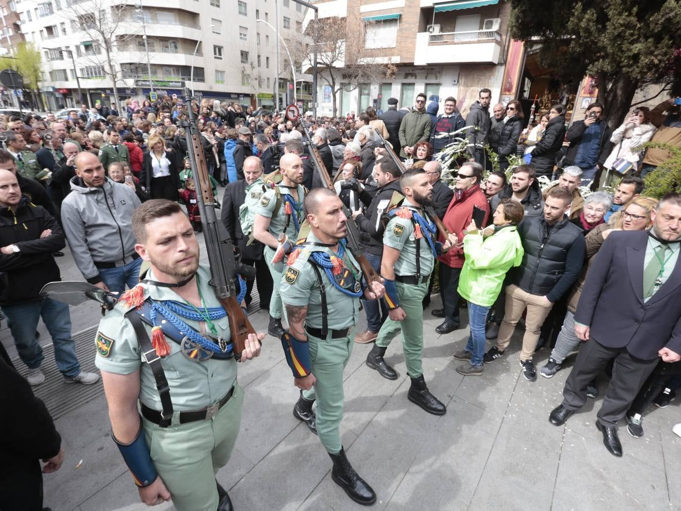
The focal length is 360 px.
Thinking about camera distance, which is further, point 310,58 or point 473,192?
point 310,58

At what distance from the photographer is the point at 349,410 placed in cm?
341

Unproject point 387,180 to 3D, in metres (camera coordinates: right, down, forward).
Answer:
(0.54, -0.86, 4.09)

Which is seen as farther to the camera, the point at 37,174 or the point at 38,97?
the point at 38,97

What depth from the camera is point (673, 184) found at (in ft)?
12.8

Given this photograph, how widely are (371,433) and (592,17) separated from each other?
778 cm

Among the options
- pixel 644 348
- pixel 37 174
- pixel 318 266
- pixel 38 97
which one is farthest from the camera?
pixel 38 97

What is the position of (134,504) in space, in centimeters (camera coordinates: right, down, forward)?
(-145, 176, 254)

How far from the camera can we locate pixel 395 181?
4072 mm

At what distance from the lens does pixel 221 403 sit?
6.21 ft

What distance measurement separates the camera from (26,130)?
7.53 meters

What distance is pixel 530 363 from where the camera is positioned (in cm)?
399

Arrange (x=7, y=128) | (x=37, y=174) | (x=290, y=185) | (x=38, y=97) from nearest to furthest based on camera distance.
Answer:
(x=290, y=185) < (x=37, y=174) < (x=7, y=128) < (x=38, y=97)

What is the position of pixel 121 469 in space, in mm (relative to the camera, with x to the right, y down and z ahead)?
(-1698, 1654, 2776)

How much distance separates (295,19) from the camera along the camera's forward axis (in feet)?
170

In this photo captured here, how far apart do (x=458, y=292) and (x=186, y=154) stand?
343 inches

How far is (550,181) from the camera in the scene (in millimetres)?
5873

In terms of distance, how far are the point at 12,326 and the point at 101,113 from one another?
68.2 ft

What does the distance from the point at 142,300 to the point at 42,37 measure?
6553cm

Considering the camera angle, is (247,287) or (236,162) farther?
(236,162)

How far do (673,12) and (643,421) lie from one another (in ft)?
20.2

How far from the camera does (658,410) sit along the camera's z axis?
3.57 meters

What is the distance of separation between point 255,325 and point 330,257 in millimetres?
2883
